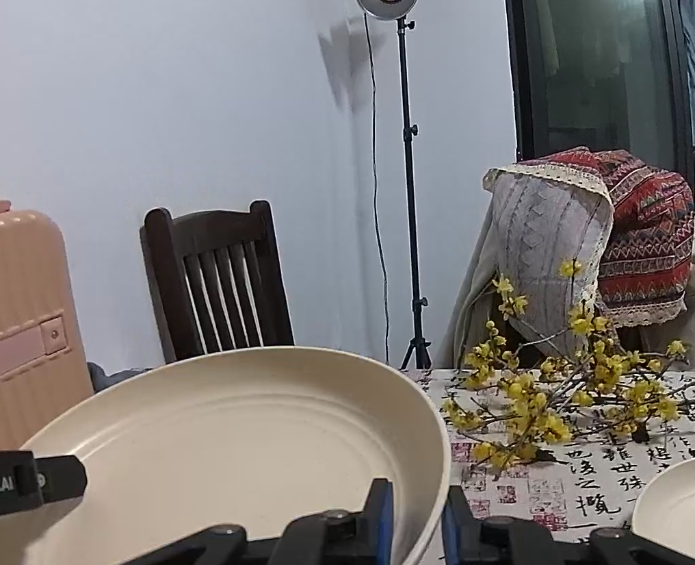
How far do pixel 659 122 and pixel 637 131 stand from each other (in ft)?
0.36

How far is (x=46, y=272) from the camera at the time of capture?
0.41 meters

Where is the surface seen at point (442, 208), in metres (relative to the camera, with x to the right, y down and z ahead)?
(0.331, -0.267, 1.780)

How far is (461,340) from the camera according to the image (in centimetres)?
121.2

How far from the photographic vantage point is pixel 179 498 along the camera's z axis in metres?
0.18

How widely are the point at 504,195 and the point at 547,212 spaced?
5.77 inches

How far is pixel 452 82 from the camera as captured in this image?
1.75m

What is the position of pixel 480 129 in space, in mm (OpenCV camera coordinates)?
(464, -570, 1762)

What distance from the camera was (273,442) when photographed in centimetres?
20.0

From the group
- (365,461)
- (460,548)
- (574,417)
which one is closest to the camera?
(460,548)

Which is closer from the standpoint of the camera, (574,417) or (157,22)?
(574,417)

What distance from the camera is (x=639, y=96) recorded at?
1.72 metres

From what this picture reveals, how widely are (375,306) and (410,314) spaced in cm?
15.7

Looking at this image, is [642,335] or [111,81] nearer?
[111,81]

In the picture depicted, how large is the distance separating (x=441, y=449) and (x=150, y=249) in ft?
2.51

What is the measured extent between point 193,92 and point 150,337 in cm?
49.7

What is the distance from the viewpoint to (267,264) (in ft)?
3.82

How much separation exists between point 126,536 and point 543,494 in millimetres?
281

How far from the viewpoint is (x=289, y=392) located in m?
0.23

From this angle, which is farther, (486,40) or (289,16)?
(486,40)

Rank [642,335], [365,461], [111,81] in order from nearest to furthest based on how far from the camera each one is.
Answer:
[365,461]
[111,81]
[642,335]

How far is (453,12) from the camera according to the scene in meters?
1.73

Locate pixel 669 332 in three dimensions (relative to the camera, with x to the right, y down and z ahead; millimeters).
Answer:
(726, 89, 989)
